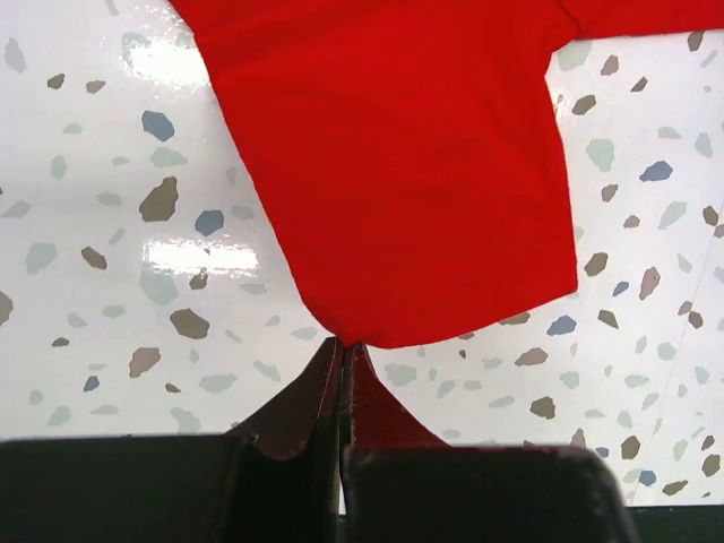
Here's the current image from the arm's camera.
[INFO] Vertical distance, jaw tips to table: 98 mm.
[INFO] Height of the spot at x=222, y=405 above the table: 0 mm.
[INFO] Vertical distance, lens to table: 233 mm.
